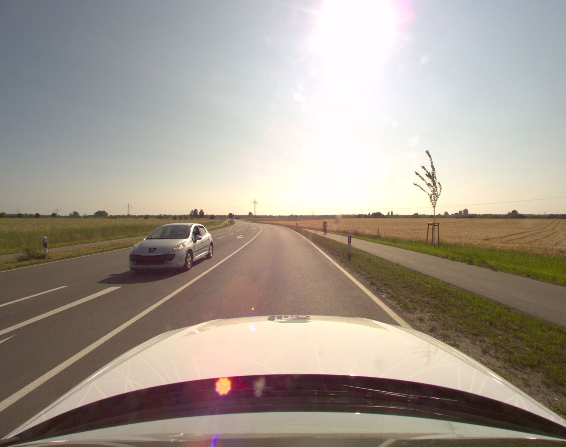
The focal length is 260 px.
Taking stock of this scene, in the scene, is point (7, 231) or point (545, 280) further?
point (7, 231)

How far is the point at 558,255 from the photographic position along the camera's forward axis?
1121 cm

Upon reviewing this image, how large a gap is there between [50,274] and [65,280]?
143cm

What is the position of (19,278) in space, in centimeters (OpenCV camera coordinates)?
(-760, 156, 763)

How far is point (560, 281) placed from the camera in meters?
7.24

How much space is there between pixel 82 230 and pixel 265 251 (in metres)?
19.6

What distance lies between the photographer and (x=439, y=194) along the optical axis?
17.0 metres

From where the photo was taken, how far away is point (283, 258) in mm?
9911

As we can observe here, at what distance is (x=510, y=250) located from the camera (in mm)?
12201

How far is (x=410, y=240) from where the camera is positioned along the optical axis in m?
21.0

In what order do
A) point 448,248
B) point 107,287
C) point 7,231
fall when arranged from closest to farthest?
point 107,287, point 448,248, point 7,231

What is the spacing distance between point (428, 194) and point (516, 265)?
8.14 m

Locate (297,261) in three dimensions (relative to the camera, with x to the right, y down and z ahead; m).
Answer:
(0.52, 1.33, 9.26)

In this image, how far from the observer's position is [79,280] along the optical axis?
7.05 metres

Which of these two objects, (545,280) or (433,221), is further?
(433,221)

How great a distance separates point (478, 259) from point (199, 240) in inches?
443

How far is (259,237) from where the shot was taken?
2222cm

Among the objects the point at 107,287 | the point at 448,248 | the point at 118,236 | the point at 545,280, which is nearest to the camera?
the point at 107,287

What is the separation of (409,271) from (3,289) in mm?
10569

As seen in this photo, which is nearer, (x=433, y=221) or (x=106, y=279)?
(x=106, y=279)

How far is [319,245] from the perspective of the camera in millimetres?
14388

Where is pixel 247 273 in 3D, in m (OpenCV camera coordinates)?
(-1.02, 1.39, 7.48)

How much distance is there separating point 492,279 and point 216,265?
8448mm
